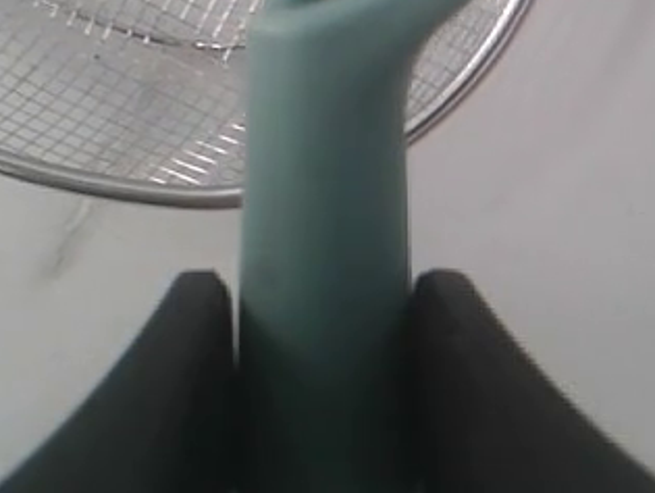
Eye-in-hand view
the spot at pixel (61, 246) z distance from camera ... 14 inches
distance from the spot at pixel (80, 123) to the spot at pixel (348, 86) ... 10 inches
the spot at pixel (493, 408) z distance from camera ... 3 inches
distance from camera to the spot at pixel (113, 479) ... 3 inches
